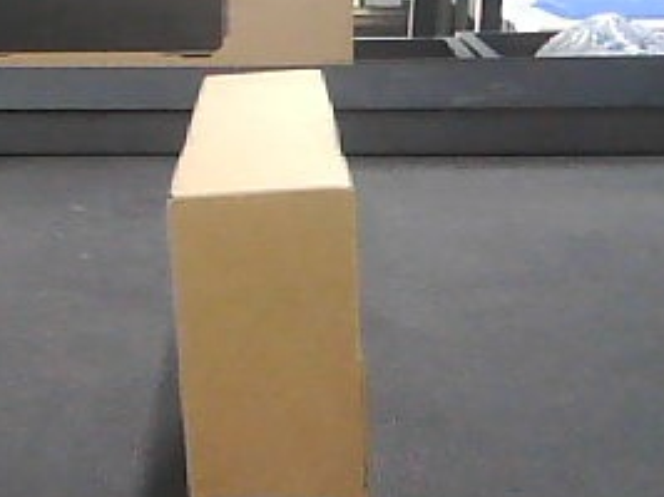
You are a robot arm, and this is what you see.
Compute the norm of the vector from the package at (262, 314) to the point at (287, 108). No need to be exact. Answer: About 14 cm
Is the point at (115, 249) at less than 50 cm from the camera? Answer: No
Okay, the point at (414, 378) versus the package at (262, 314): which one's closer to the camera? Answer: The package at (262, 314)
Can you estimate how far the point at (264, 373) is from the point at (43, 371)? No need to be exact. Answer: About 27 cm
If I'm looking through this camera, how far away is the point at (652, 423)? No need to be exact. Answer: About 57 cm
